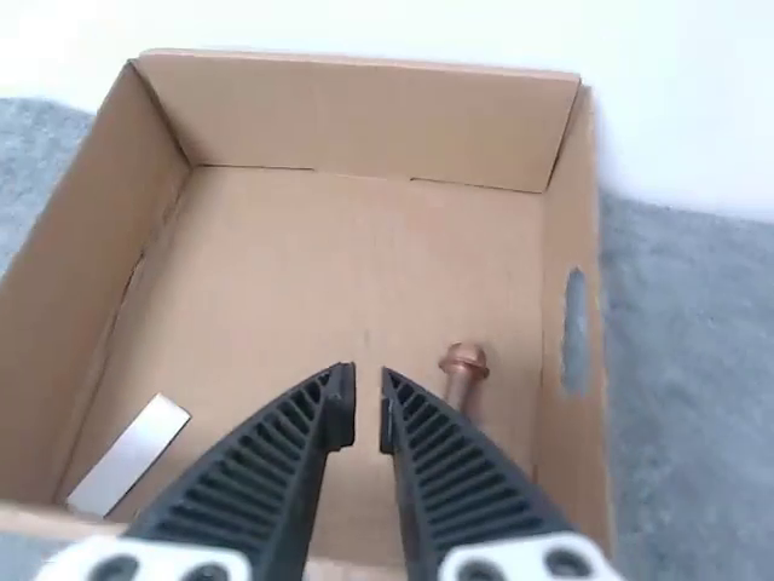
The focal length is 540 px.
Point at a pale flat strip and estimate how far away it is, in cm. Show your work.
Position in the image: (126, 454)
Opposite edges: (112, 445), (145, 474)
Size in the image = √((145 - 112)² + (474 - 445)²) = 44 px
Real size ≈ 1.8 cm
Distance from the camera = focal length × real size / size in the image = 540 × 1.8 / 44 = 22.1 cm
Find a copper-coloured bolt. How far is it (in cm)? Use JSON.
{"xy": [461, 363], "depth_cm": 21.9}
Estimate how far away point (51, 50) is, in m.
0.28
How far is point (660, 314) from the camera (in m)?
0.24
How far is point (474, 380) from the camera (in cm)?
22.1
